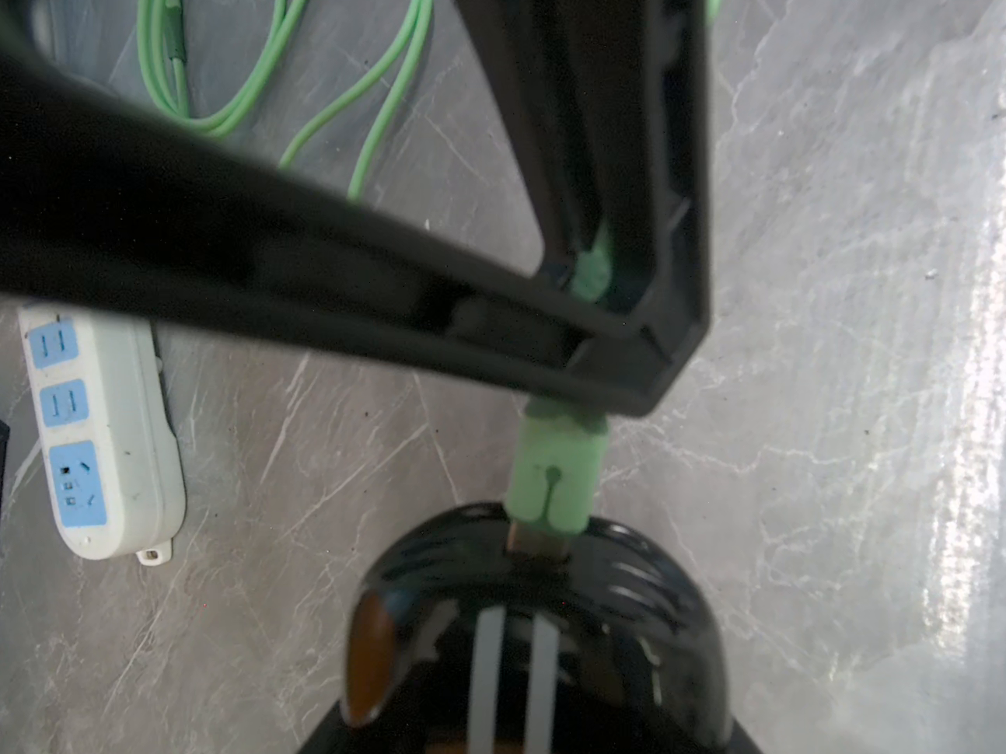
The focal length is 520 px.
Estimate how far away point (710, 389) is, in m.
0.152
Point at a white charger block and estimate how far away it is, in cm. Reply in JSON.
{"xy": [111, 459], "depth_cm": 21.4}
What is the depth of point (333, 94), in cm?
19.0
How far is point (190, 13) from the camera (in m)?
0.211
